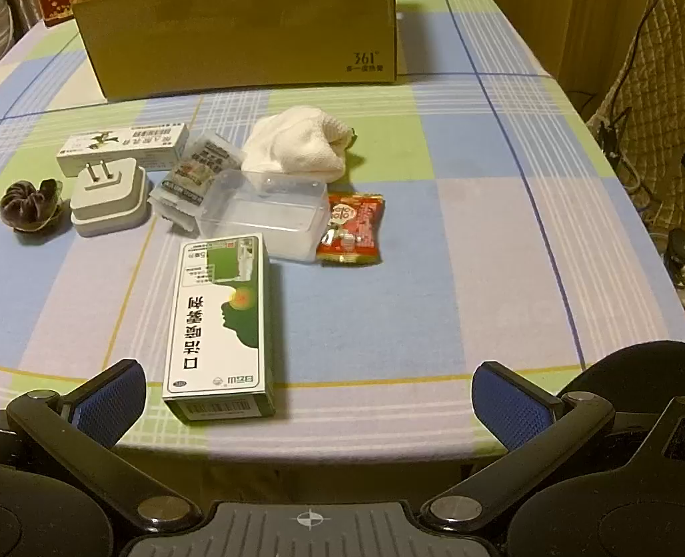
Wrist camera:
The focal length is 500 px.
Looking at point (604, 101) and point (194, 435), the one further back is point (604, 101).
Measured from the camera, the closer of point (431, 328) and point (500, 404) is point (500, 404).
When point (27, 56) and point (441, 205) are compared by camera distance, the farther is point (27, 56).
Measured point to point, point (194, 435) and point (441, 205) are 9.3 inches apart.
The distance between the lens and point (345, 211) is 13.5 inches.
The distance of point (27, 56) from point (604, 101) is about 44.1 inches.
